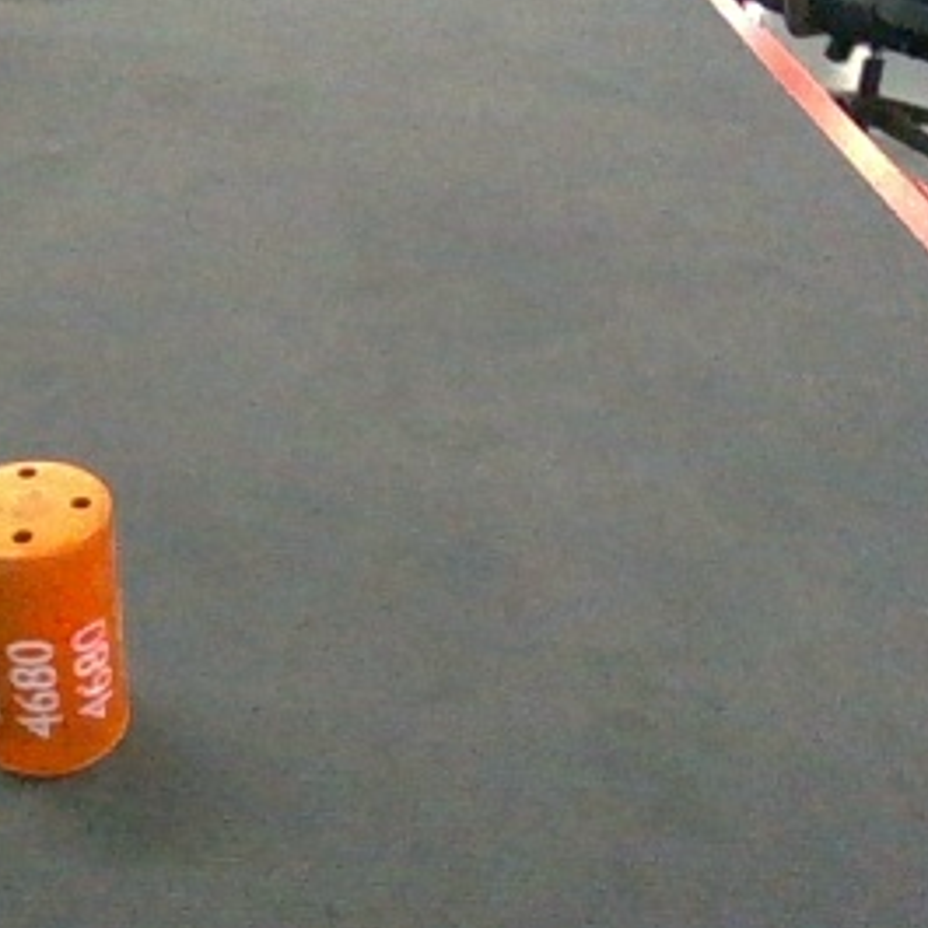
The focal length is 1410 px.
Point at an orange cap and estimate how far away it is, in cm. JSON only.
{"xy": [40, 618], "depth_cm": 37.2}
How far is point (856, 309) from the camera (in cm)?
70.7
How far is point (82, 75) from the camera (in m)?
1.010
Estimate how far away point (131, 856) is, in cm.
38.1
